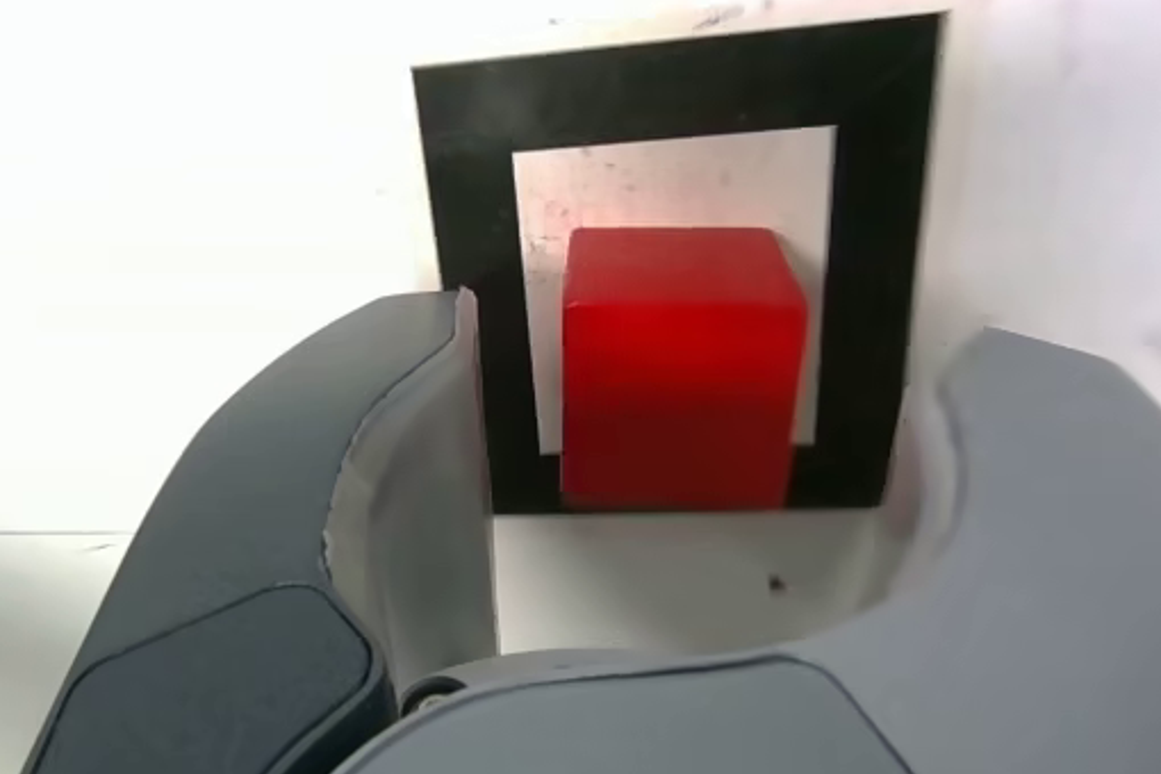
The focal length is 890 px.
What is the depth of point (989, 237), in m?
0.17
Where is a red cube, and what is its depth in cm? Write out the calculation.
Pixel: (684, 315)
Opposite edges: (563, 368), (800, 368)
Apparent span = 800 - 563 = 237 px
Physical span ≈ 3.9 cm
Distance = focal length * physical span / apparent span = 890 * 3.9 / 237 = 14.6 cm
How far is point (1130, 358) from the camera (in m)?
0.18
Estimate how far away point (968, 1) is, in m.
0.15
